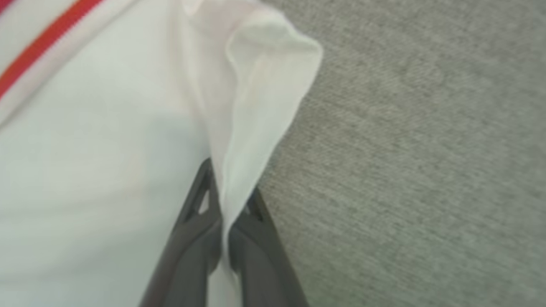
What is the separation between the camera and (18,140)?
9.6 centimetres

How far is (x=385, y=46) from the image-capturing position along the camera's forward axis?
101mm

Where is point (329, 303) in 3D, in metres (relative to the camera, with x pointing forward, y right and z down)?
(0.109, 0.016, 0.044)

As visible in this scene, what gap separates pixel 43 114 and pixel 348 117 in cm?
9.0

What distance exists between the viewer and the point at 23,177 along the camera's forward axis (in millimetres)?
96

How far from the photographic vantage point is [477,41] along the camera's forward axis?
0.343ft

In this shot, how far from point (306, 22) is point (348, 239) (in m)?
0.06

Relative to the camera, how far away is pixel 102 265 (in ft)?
0.34

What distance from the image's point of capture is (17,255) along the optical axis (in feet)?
0.33

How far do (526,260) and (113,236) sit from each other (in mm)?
120

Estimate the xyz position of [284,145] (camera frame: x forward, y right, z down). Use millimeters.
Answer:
(101, 3, -2)

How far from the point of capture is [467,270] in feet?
0.36

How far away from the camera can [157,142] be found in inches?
3.85

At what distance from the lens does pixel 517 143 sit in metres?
0.11

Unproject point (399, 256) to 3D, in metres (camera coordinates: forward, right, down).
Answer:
(0.108, 0.035, 0.029)

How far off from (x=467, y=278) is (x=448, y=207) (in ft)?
0.07

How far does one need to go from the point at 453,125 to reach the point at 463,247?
0.113 feet

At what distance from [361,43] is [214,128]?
47mm
